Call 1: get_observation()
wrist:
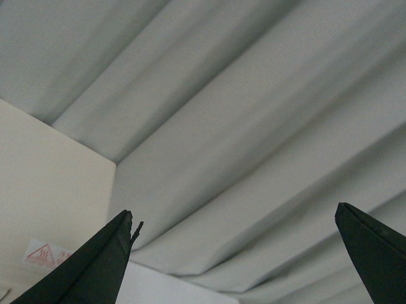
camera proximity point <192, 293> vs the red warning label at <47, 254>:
The red warning label at <47, 254>
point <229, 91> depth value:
13 in
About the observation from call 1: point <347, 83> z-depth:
14 in
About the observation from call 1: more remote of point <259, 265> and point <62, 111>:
Point <259, 265>
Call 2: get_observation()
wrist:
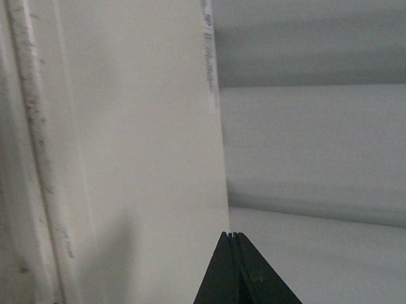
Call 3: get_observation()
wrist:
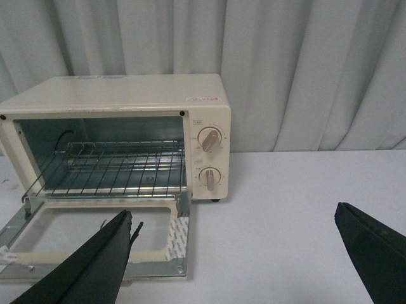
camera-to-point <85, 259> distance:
3 in
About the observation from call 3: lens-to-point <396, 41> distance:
19 in
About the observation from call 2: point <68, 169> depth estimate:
5 in
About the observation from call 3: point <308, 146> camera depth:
25 in
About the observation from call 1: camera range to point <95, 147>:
14 in
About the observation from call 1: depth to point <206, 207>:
17 in
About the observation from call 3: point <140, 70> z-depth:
21 in
